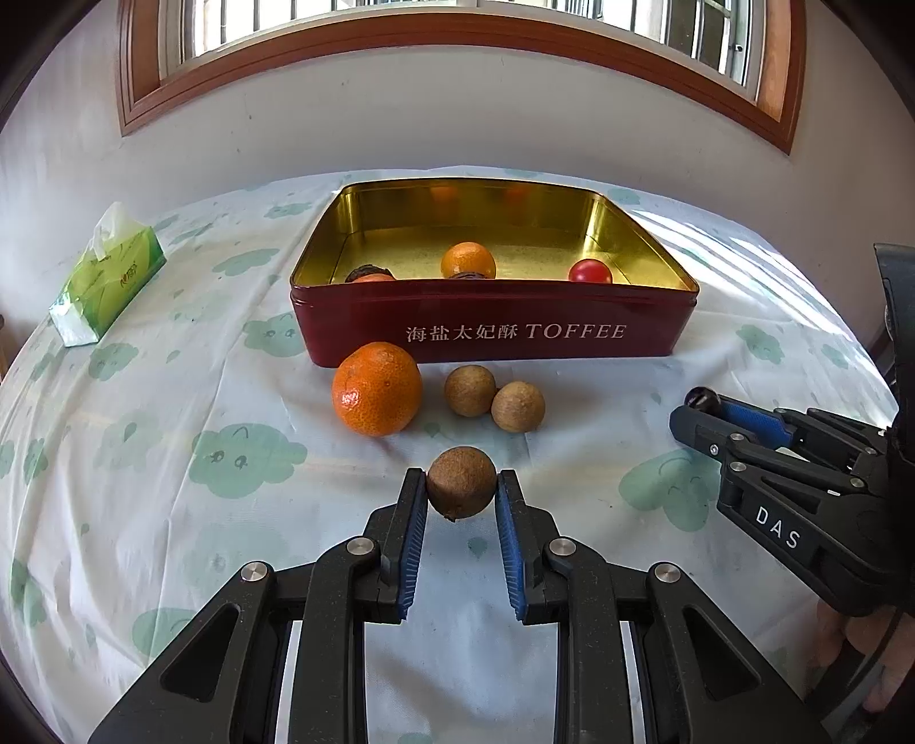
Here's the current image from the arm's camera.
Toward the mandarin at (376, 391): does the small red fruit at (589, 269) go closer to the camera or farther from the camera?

closer

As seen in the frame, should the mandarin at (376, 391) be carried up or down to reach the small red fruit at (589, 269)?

up

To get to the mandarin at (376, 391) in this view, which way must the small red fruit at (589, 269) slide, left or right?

left

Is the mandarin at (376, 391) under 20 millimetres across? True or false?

false

